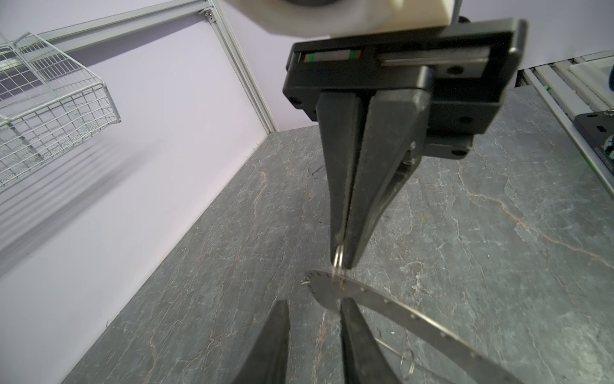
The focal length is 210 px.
The camera sees the surface at column 321, row 355 at a depth of 9 inches.
The camera sees the surface at column 61, row 359 at a depth of 14 inches.
The camera sees the surface at column 82, row 17 at a depth of 16 inches.
